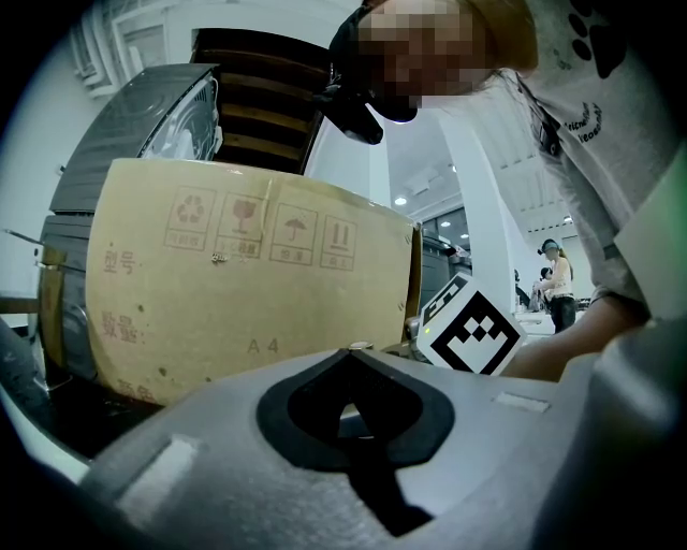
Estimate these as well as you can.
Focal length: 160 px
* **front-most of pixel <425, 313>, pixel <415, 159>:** Pixel <425, 313>
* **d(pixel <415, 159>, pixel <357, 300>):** 564.0 centimetres
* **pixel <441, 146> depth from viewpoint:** 347.6 centimetres
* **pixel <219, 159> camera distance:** 115.3 centimetres
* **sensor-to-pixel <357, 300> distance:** 22.9 centimetres
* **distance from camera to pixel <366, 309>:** 23.8 centimetres
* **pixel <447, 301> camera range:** 12.2 centimetres
